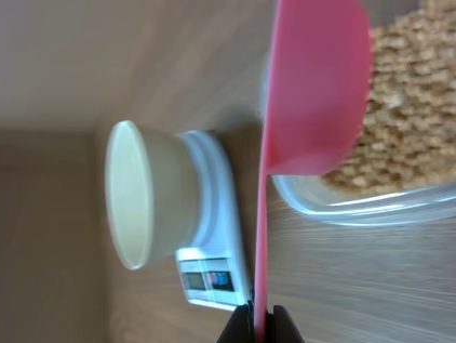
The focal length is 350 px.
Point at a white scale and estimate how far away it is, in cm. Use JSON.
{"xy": [212, 264], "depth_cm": 41.2}
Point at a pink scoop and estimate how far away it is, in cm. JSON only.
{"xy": [320, 68], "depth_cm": 10.6}
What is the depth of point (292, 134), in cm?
10.9
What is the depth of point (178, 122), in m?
0.523
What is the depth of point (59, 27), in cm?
60.5
